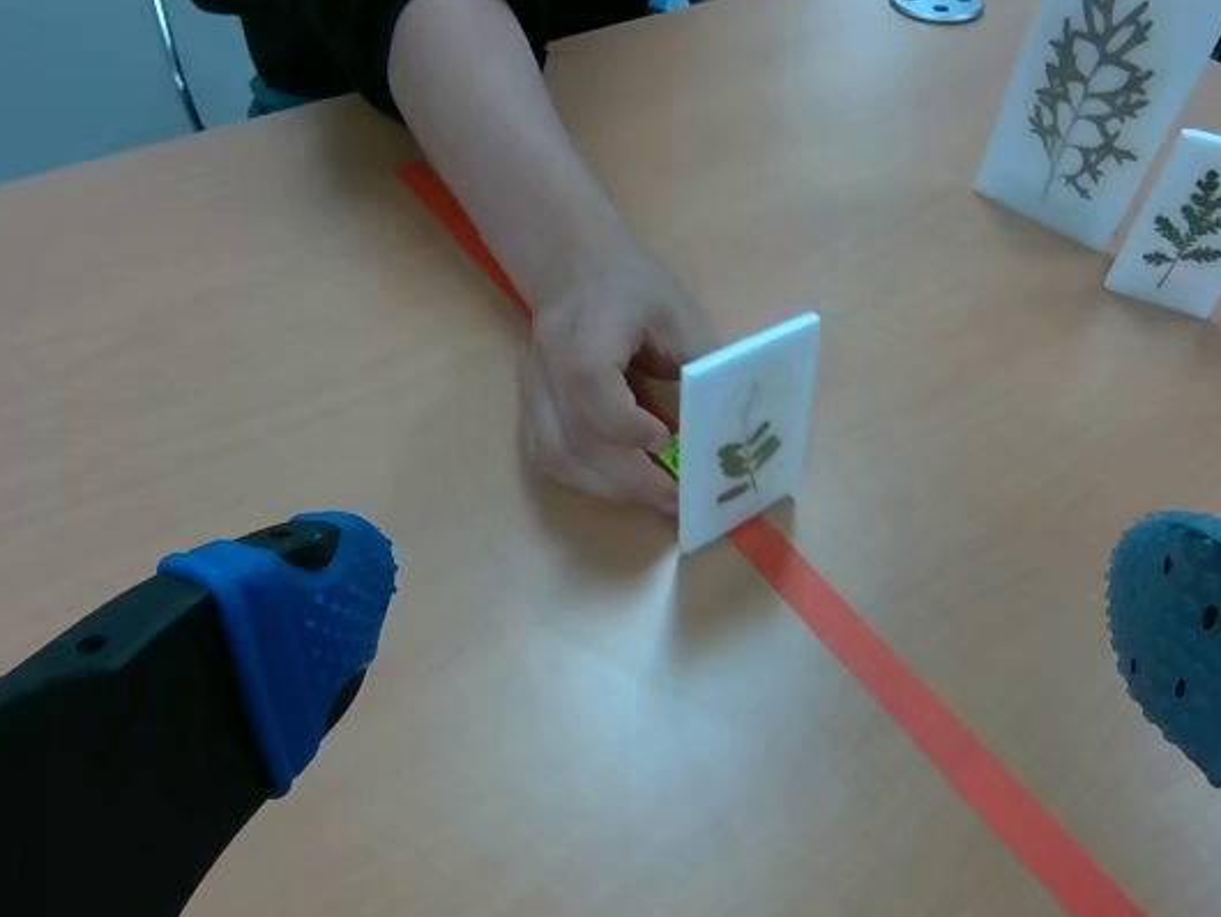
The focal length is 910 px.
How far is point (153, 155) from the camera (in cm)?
54.4
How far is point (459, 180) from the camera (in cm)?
44.1
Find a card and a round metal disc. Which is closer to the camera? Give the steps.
Card: at (747, 432), depth ~ 34.2 cm
Round metal disc: at (936, 3), depth ~ 73.1 cm
Compare the depths: 34.2 < 73.1
Answer: card
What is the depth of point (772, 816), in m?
0.308
